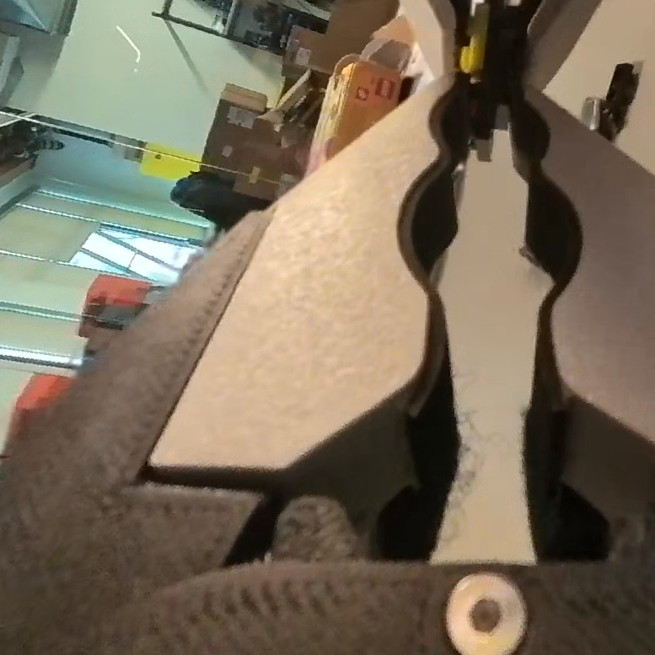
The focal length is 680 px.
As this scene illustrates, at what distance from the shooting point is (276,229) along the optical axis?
97 mm

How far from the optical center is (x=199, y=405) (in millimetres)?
79

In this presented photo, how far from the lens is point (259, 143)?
13.762 ft

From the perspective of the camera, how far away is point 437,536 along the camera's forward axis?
31.7 centimetres

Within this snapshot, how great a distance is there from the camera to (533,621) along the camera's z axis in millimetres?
56

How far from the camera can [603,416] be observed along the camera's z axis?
0.068 metres

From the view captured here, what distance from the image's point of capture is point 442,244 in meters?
0.113

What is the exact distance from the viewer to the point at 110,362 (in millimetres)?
85

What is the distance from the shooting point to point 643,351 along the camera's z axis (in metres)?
0.073
